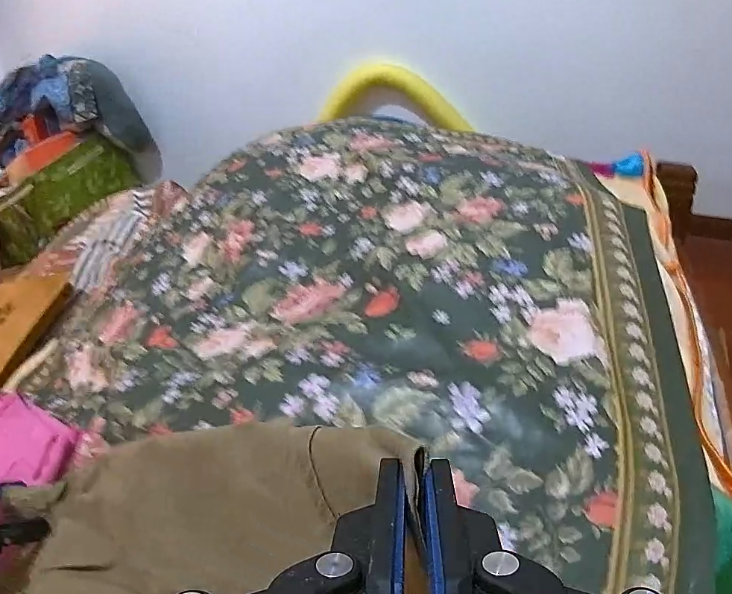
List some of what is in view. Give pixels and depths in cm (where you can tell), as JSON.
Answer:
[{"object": "bedspread", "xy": [383, 317], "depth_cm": 31.9}, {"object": "khaki pants", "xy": [183, 525], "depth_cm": 20.7}, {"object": "pink pants", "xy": [10, 439]}]

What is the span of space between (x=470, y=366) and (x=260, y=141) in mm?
544

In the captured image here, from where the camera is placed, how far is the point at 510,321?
301mm

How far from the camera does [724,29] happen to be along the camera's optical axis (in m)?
0.866

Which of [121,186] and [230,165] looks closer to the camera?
[230,165]

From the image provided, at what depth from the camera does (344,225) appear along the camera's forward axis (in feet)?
1.502

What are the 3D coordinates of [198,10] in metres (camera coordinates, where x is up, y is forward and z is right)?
(0.975, 1.248, -0.570)

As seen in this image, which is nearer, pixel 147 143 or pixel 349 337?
pixel 349 337

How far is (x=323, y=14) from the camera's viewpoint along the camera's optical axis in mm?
1212

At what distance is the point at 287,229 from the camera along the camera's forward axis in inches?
19.05

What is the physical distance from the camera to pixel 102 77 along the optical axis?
1.304m

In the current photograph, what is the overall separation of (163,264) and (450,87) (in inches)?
42.44

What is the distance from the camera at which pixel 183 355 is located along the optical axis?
0.348 metres

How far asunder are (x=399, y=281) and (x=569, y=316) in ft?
0.424

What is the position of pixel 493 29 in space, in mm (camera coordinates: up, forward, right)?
(788, 1132, 340)

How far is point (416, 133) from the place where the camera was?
1.933 ft

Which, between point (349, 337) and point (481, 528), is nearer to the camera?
point (481, 528)

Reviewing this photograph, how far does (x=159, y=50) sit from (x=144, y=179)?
55.3 cm
